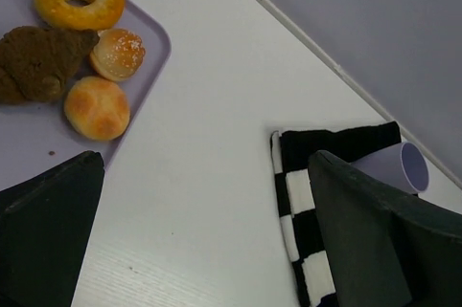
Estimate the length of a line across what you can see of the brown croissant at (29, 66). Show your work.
Real size ≈ 6.6 cm
Edge pixels: (27, 26), (32, 101)
Apparent size = √((32 - 27)² + (101 - 26)²) = 75 px
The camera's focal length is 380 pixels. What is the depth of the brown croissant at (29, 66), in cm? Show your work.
Depth = focal length × real size / apparent size = 380 × 6.6 / 75 = 33.4 cm
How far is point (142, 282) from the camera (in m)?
0.371
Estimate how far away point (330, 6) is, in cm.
63.2
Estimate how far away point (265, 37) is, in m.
0.613
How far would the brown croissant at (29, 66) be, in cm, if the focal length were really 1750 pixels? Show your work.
Depth = focal length × real size / apparent size = 1750 × 6.6 / 75 = 154.0 cm
